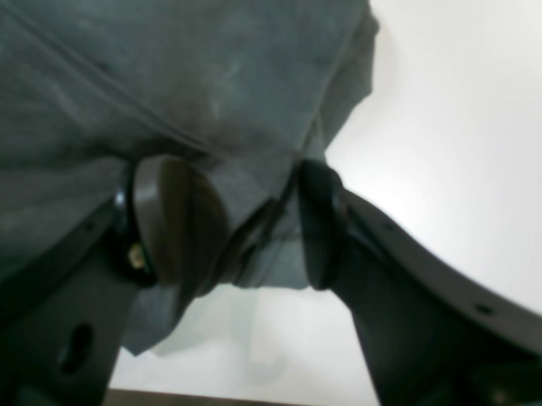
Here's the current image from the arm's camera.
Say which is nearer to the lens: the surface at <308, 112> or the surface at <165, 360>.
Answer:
the surface at <308, 112>
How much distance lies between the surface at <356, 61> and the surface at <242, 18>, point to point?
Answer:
roughly 4.6 cm
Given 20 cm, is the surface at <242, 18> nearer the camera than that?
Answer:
yes
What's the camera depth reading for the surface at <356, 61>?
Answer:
roughly 12.2 cm
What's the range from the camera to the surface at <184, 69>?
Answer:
roughly 11.1 cm
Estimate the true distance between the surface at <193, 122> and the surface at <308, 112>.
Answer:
roughly 4.3 cm
